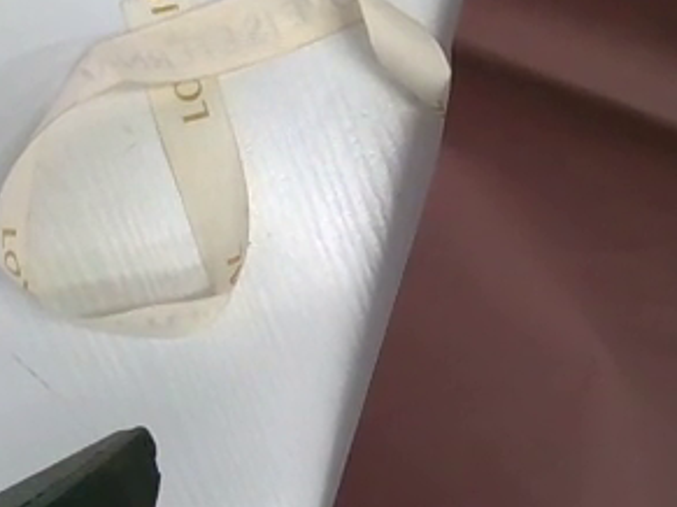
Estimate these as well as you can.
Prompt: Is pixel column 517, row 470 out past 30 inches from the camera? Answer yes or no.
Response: no

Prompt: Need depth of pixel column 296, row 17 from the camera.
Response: About 33.7 centimetres from the camera.

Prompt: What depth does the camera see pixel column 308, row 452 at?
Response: It's 34.1 centimetres away.

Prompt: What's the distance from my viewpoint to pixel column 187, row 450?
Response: It's 33.2 centimetres away.

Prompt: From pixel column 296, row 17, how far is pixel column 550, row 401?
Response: Roughly 17.5 centimetres.

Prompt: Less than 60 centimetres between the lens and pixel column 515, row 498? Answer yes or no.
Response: yes

